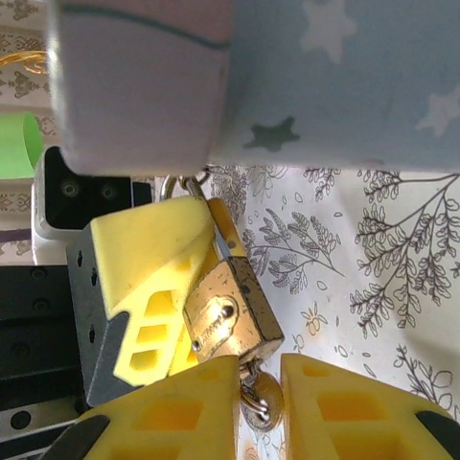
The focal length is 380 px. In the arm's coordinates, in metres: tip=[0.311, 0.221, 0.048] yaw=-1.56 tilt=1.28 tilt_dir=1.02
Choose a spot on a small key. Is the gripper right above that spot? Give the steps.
Small key: at (256, 402)
Where the gripper would land: (380, 357)
Error right in the image: about -0.005 m
Error up in the image: about -0.009 m
Image right, in the arm's axes = (cos(yaw), sin(yaw)) = (cos(-1.56), sin(-1.56)) = (0.011, -1.000)
Image up, in the arm's axes = (-sin(yaw), cos(yaw)) = (1.000, 0.011)
Move = error right * image right + error up * image up = -0.005 * (0.011, -1.000) + (-0.009) * (1.000, 0.011) = (-0.009, 0.005) m
Goal = tip + move = (0.311, 0.221) + (-0.009, 0.005) = (0.302, 0.226) m
Distance to move = sqrt((-0.009)^2 + 0.005^2) = 0.010 m
Lined up (within 0.02 m)? 0.010 < 0.02, so yes
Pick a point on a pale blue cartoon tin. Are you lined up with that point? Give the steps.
Pale blue cartoon tin: at (378, 77)
Where the gripper would land: (380, 357)
Error right in the image: about 0.058 m
Error up in the image: about 0.047 m
Image right, in the arm's axes = (cos(yaw), sin(yaw)) = (cos(-1.56), sin(-1.56)) = (0.011, -1.000)
Image up, in the arm's axes = (-sin(yaw), cos(yaw)) = (1.000, 0.011)
Move = error right * image right + error up * image up = 0.058 * (0.011, -1.000) + 0.047 * (1.000, 0.011) = (0.048, -0.057) m
Goal = tip + move = (0.311, 0.221) + (0.048, -0.057) = (0.359, 0.164) m
Distance to move = sqrt(0.048^2 + (-0.057)^2) = 0.075 m
Lined up (within 0.02 m)? 0.075 >= 0.02, so no
